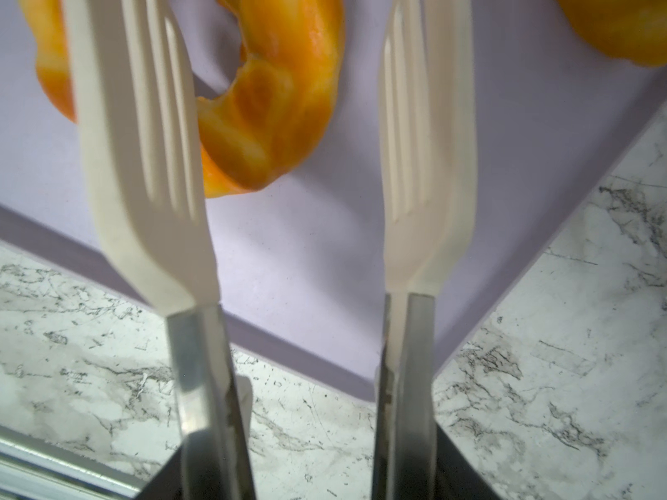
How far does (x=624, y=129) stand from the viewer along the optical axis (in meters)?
0.14

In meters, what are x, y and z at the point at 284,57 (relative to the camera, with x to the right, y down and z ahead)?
(-0.017, -0.061, 0.091)

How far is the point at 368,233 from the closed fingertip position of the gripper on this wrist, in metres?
0.08

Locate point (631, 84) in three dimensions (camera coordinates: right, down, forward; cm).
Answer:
(14.3, -7.5, 14.0)

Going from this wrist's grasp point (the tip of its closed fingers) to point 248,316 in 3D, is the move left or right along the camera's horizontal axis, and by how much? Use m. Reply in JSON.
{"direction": "left", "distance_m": 0.041}

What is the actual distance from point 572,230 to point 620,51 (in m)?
0.09

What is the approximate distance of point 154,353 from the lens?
15.5 cm

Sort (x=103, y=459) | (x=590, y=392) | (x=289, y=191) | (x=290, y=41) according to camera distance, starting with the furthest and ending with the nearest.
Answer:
(x=590, y=392) → (x=103, y=459) → (x=289, y=191) → (x=290, y=41)

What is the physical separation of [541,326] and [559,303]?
0.02m

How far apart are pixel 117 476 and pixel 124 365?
0.09m

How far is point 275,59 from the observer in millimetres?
91

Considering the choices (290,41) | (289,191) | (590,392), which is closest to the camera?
(290,41)

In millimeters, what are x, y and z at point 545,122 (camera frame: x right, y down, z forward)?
(102, -58, 139)

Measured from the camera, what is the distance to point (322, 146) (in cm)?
12.7

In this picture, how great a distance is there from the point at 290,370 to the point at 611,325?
0.22m

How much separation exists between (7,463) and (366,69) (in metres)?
0.29

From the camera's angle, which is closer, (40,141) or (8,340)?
(40,141)

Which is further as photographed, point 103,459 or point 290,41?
point 103,459

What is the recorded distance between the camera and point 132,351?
5.99 inches

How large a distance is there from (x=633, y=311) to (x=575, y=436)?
0.11m

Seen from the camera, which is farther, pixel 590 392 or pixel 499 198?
pixel 590 392

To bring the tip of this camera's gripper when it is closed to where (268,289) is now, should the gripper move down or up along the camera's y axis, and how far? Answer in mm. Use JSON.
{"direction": "up", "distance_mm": 28}

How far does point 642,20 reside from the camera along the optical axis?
4.21 inches

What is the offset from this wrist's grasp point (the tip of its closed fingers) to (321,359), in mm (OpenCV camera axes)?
(-2, 14, 74)

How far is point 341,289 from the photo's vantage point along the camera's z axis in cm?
15.5

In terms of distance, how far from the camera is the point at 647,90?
0.461 ft

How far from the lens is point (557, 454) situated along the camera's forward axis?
0.25m
